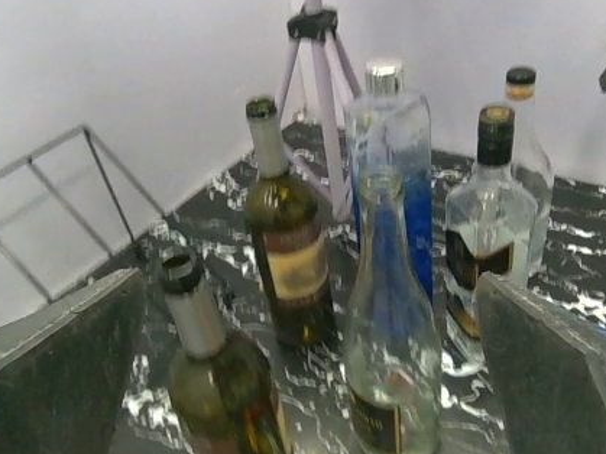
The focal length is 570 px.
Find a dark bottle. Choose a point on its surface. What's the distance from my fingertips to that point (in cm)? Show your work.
Where the fingertips would meet: at (309, 285), depth ≈ 14.9 cm
Dark bottle: at (226, 399), depth ≈ 37.7 cm
Ahead = object depth - fingertip depth = 37.7 - 14.9 = 22.8 cm
Right of the fingertips ≈ -5.8 cm
Down from the fingertips ≈ 10.4 cm
Distance = √(ahead² + right² + down²) = √(22.8² + (-5.8)² + 10.4²) = 25.7 cm
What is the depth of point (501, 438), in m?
0.53
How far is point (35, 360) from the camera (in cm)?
9.3
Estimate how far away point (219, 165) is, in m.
0.99
